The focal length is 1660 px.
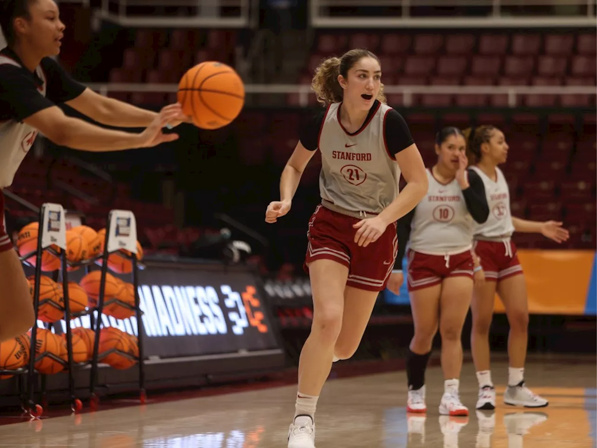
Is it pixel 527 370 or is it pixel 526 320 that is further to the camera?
pixel 527 370

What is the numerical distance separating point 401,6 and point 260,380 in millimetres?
21150

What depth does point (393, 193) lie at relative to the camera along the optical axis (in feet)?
29.9

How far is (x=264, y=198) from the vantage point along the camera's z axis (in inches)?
1199

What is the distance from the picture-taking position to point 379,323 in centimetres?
2311

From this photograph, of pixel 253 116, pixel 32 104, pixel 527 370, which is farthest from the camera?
pixel 253 116

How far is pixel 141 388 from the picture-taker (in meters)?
13.4

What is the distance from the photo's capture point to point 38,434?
984 cm

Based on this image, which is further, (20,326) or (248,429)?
(248,429)

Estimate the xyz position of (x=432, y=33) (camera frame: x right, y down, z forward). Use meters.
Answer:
(2.73, -3.88, 33.86)

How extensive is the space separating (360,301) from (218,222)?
70.5 ft

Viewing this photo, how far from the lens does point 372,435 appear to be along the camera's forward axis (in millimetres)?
10098

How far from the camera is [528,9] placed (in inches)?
1448

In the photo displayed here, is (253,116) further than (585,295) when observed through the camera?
Yes

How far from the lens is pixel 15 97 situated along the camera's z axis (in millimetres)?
7071

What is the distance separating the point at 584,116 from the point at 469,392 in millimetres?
13686

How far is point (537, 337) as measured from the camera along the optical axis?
1004 inches

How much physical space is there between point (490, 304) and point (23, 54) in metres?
6.22

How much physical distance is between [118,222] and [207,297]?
3.24 metres

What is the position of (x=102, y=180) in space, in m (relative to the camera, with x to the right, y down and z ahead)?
(-3.25, -0.72, 27.51)

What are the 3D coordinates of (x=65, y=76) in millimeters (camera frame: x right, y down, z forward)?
(-1185, -753, 8445)

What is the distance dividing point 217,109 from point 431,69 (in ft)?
81.3

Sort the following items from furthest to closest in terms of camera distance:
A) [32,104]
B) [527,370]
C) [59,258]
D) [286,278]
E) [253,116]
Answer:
[253,116] → [286,278] → [527,370] → [59,258] → [32,104]
